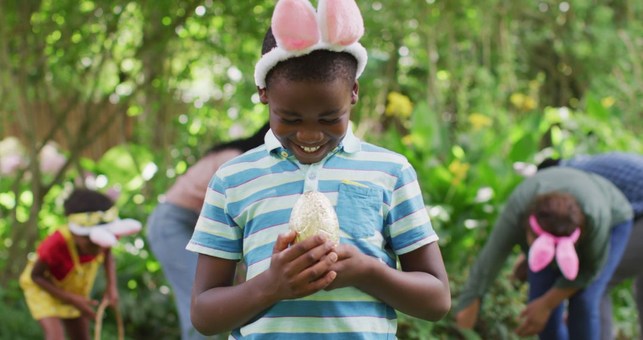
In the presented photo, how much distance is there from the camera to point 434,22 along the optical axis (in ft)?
22.5

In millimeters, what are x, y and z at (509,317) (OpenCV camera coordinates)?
(1230, 958, 4426)

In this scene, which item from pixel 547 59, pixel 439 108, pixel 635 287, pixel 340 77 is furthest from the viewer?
pixel 547 59

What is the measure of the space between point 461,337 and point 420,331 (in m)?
0.57

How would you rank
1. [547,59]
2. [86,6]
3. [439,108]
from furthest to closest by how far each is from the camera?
1. [547,59]
2. [439,108]
3. [86,6]

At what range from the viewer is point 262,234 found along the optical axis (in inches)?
58.1

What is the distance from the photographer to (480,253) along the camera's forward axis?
3.89m

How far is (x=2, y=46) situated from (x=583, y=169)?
385 cm

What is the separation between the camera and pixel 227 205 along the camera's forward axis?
4.95ft

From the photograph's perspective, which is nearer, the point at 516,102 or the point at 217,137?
the point at 217,137

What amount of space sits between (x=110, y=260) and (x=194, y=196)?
0.95m

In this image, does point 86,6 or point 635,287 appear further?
point 86,6

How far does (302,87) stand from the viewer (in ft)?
4.60

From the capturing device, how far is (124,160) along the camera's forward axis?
255 inches

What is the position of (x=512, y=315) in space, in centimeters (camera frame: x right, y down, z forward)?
(124, 94, 441)

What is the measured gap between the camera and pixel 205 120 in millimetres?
5480

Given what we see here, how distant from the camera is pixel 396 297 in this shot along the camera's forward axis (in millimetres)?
1431

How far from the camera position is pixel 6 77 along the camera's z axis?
178 inches

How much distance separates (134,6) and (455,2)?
10.7 ft

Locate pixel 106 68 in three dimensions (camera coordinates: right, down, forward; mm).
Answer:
(-2085, -978, 6570)

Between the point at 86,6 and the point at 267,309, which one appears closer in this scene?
the point at 267,309

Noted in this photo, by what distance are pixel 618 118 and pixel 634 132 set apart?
0.31 metres

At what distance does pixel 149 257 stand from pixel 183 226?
1.79 metres
